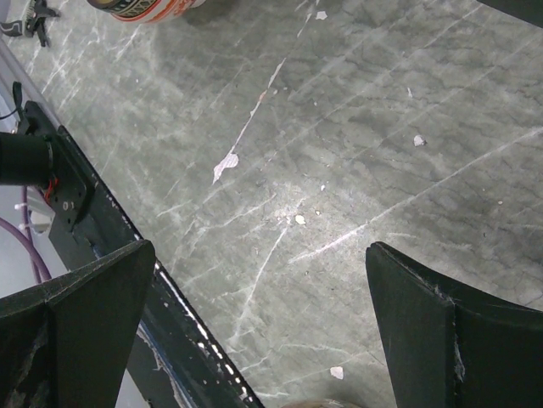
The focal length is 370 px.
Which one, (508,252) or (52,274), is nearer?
(508,252)

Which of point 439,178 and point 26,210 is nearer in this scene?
point 439,178

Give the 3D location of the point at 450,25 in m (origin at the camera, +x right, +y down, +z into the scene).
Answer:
(0.101, -0.101, 0.205)

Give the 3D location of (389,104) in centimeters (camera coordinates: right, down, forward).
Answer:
(7.3, -6.1, 22.6)

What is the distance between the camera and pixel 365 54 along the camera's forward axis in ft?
0.77

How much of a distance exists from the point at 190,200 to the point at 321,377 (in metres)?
0.18

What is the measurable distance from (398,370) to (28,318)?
100 mm

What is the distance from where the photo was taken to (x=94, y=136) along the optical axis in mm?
420

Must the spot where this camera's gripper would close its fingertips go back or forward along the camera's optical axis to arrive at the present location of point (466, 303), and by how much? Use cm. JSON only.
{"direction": "back", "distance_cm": 6.9}

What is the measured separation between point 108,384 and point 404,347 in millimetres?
89

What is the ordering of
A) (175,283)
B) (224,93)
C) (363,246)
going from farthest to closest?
(175,283)
(224,93)
(363,246)

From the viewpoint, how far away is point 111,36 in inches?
15.65

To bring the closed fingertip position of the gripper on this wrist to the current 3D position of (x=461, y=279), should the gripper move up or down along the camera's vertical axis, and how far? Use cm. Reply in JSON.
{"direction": "down", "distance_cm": 2.4}

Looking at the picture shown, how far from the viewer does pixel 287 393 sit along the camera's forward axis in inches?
10.71

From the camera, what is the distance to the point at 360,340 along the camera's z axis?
0.785 ft

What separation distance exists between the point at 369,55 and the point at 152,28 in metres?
0.23

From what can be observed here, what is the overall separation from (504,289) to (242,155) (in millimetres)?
197

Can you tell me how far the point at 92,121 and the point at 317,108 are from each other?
293mm

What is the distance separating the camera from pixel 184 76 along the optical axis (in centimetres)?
33.2

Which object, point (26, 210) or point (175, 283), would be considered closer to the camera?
point (175, 283)

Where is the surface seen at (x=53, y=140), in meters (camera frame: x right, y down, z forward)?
(-0.270, -0.078, 0.453)

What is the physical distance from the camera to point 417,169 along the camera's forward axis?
21.7 centimetres

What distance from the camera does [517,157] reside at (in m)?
0.19

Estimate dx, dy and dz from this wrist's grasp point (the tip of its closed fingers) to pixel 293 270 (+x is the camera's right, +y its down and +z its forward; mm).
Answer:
(20, 30, 119)

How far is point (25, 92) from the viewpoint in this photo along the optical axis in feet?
1.71

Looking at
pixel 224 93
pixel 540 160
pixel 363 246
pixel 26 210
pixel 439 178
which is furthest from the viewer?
pixel 26 210

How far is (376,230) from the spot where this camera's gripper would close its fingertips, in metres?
0.11
